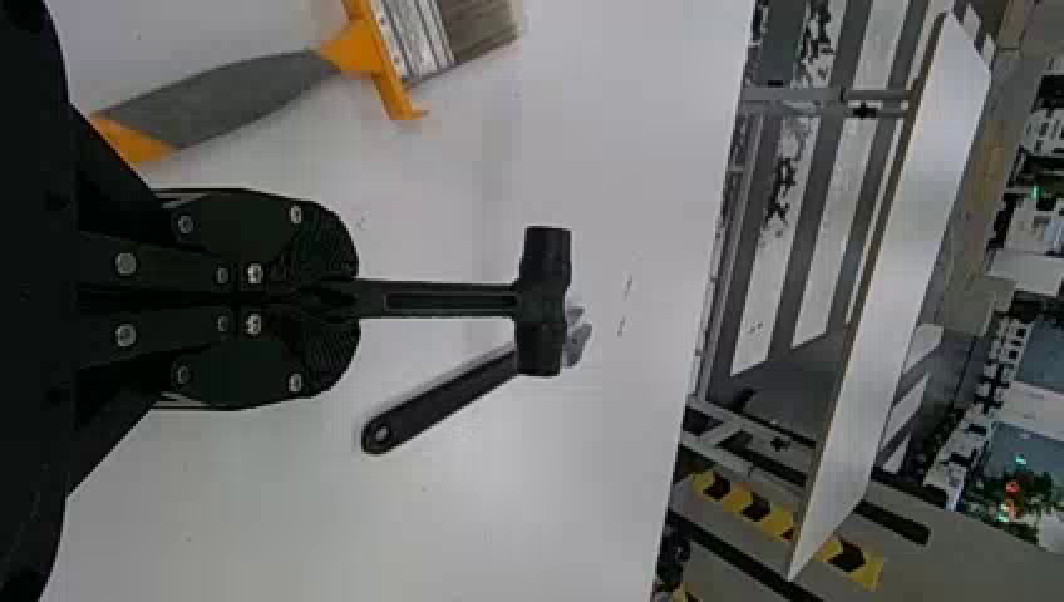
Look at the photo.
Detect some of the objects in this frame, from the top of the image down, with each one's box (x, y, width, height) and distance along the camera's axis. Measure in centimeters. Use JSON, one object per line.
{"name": "orange and gray paintbrush", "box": [90, 0, 429, 163], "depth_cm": 26.1}
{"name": "white table", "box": [48, 0, 705, 602], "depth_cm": 40.0}
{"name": "white table", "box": [788, 13, 201, 566], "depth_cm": 111.7}

